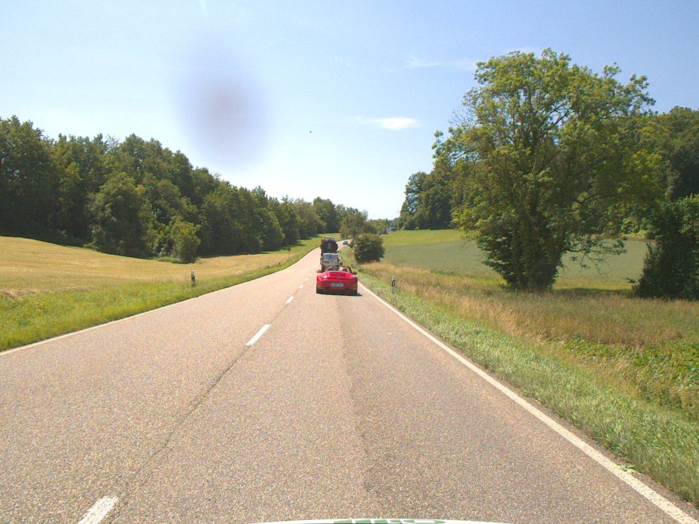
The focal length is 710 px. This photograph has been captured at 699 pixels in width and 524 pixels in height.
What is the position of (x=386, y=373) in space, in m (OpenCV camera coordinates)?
(0.51, 1.45, 9.65)

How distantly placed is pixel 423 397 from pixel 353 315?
39.5 ft

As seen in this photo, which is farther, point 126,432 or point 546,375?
point 546,375

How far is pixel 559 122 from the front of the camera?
62.9 metres

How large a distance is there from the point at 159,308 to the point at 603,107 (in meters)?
50.4

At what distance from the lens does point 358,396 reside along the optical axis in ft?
25.9

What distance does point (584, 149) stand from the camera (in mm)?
58068

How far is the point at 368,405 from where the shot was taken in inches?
293

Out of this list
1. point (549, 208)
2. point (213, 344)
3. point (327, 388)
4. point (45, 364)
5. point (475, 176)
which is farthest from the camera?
point (475, 176)

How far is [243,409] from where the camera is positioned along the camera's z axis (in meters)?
7.14

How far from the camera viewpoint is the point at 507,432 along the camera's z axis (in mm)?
6522

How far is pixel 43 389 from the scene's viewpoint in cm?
810

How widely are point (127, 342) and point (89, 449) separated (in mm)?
7258

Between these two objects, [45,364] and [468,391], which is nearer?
[468,391]

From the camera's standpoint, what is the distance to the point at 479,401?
313 inches

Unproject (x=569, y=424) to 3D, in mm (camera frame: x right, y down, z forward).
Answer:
(2141, 1509, 6869)

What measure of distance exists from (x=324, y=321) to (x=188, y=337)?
4970 millimetres

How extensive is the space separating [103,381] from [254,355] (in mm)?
2947

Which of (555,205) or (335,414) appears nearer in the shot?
(335,414)

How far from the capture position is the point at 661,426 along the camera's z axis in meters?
6.09

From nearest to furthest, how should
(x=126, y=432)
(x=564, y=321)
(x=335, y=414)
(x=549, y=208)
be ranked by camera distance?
(x=126, y=432) → (x=335, y=414) → (x=564, y=321) → (x=549, y=208)

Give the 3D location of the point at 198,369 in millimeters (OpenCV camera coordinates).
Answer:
(-2067, 1406, 9680)

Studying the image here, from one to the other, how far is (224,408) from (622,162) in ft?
195
